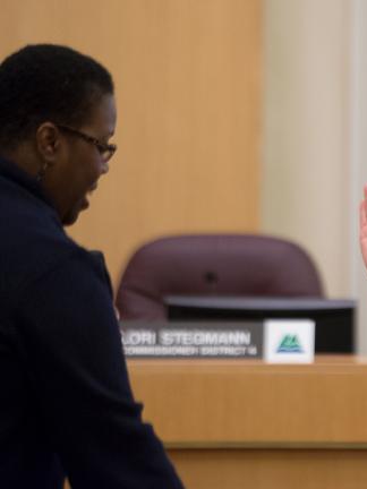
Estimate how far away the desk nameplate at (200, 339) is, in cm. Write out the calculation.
Endpoints: (121, 338), (262, 339)
True span ≈ 27.9 cm
Apparent span = √((262 - 121)² + (339 - 338)²) = 141 px
Focal length ≈ 3400 px
Distance from the camera = focal length × true span / apparent span = 3400 × 27.9 / 141 = 672.8 cm
